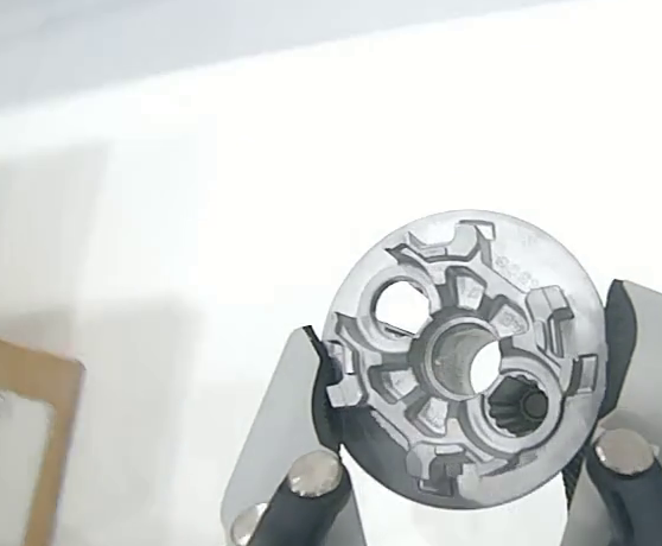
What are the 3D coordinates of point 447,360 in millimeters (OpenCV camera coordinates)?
(22, 18, 110)

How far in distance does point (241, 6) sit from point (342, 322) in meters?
1.460

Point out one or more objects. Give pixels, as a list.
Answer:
- metal disc (462, 375)

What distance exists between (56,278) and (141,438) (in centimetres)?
12.1

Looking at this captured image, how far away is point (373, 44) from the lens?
0.334m

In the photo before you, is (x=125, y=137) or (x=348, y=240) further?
(x=125, y=137)

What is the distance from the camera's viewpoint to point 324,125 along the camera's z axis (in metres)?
0.330

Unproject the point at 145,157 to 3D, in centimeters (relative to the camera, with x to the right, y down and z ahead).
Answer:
(-10.7, -6.7, 38.3)

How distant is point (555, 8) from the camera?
28.9 cm

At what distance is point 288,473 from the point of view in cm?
9.1

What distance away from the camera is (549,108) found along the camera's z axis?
270 mm

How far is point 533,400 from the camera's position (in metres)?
0.101

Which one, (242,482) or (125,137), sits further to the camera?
(125,137)

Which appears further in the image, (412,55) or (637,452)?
(412,55)

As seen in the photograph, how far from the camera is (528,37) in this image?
11.42 inches

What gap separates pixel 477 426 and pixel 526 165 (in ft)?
0.628

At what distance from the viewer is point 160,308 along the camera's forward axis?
0.338 m

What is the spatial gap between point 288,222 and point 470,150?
102mm
